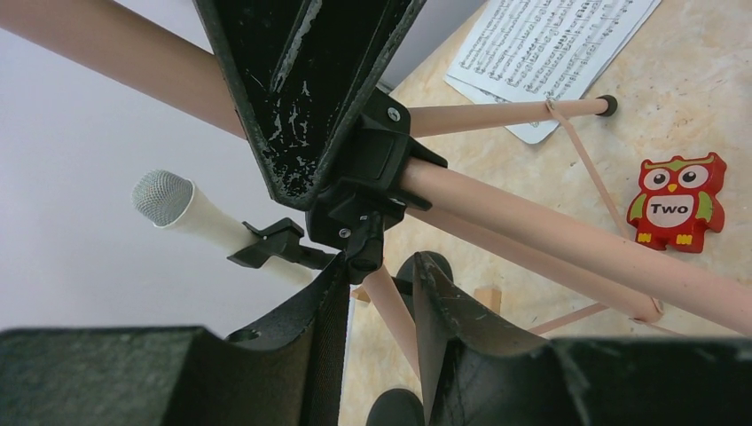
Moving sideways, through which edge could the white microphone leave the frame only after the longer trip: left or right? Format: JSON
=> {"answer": "right"}
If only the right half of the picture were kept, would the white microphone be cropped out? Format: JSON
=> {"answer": "yes"}
